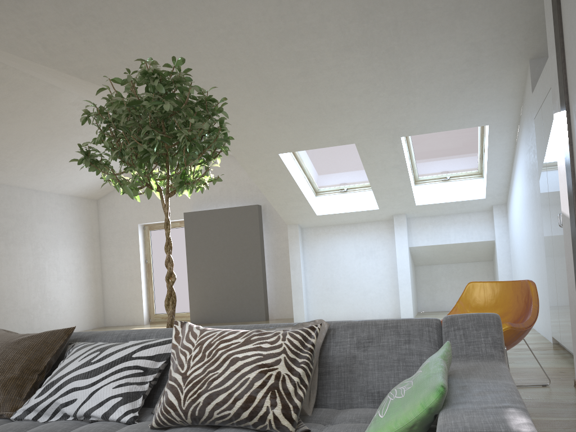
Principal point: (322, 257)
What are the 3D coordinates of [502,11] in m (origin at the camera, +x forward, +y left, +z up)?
(4.49, -1.62, 2.21)

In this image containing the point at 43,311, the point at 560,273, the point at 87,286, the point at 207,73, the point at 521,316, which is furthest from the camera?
the point at 87,286

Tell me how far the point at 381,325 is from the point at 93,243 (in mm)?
10245

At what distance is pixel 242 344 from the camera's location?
1.61m

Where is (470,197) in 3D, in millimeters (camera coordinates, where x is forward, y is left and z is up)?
(7701, -2283, 930)

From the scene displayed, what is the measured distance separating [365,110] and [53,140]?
538 centimetres

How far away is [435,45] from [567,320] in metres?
2.86

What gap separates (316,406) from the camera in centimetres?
177

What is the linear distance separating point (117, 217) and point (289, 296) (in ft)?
13.9

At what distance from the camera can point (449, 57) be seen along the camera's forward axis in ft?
16.4

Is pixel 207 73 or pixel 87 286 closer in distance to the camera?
pixel 207 73

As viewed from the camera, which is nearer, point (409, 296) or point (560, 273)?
point (560, 273)

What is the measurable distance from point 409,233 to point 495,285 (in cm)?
466

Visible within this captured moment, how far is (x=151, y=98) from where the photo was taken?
225 centimetres

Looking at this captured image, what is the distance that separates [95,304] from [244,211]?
3.94m

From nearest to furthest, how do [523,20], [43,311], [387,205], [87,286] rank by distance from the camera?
[523,20] → [387,205] → [43,311] → [87,286]

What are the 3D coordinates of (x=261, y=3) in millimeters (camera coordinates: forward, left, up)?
(4487, 551, 2286)

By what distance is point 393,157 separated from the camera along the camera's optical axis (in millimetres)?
6684

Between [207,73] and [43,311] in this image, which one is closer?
[207,73]

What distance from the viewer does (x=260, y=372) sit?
60.4 inches

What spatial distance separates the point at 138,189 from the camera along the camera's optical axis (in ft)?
8.16

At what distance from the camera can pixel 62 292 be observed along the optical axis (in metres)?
9.79

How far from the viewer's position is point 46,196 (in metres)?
9.58
